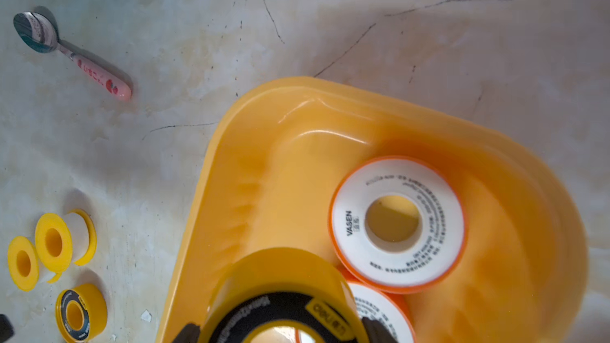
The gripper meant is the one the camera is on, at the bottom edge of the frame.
how should u move the fingers to reach the small yellow black-faced spool at (283, 287) (side, height, depth)
Answer:
left 0.0 centimeters, then up 2.6 centimeters, then back 0.3 centimeters
